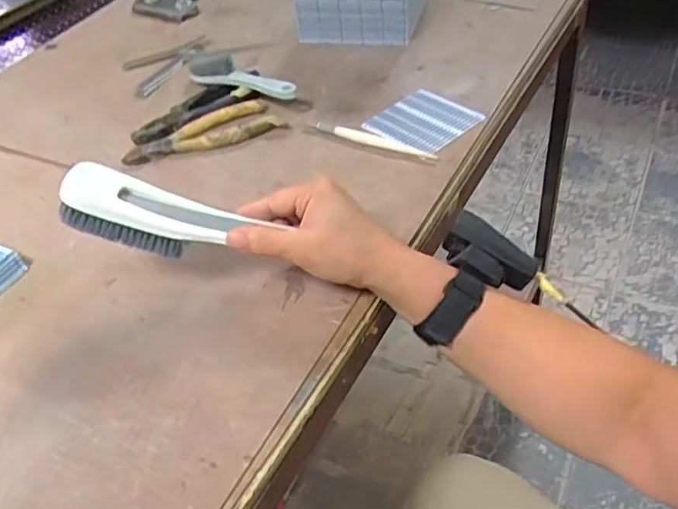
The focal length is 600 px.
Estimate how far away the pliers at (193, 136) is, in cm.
62.4
